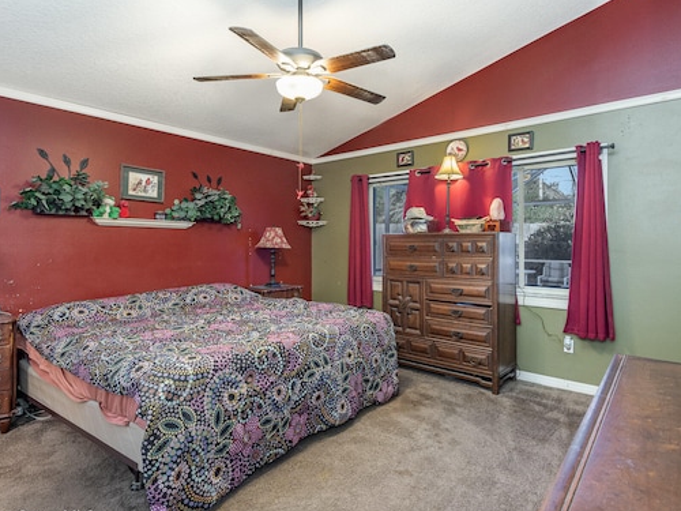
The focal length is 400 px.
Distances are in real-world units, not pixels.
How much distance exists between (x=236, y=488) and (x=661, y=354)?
317 centimetres

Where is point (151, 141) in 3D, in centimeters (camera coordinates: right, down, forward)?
(-182, -111, 391)

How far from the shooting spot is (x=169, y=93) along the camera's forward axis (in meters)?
3.50

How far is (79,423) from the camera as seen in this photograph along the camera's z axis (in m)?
2.38

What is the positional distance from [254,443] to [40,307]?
231 cm

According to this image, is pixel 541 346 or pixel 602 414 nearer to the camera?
pixel 602 414

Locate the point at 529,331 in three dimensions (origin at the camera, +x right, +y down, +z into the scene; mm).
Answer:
(1732, 700, 3673)

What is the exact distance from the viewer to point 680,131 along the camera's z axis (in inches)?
116

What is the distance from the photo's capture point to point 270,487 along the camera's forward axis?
82.7 inches

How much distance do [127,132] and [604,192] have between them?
4176 millimetres

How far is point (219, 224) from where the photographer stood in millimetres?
4407

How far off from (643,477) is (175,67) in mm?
3638

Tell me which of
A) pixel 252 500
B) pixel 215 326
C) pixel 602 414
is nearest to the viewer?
pixel 602 414

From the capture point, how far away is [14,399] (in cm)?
279

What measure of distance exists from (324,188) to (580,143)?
115 inches

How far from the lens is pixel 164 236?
3974 mm

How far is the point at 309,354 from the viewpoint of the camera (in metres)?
2.49

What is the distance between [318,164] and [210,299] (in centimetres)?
239

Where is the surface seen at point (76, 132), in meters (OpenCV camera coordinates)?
(-2.24, -1.04, 3.44)

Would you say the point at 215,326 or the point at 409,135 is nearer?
the point at 215,326

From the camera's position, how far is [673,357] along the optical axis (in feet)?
9.84

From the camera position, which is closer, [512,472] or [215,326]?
[512,472]

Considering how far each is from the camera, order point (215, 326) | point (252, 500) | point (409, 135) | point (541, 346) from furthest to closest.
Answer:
1. point (409, 135)
2. point (541, 346)
3. point (215, 326)
4. point (252, 500)
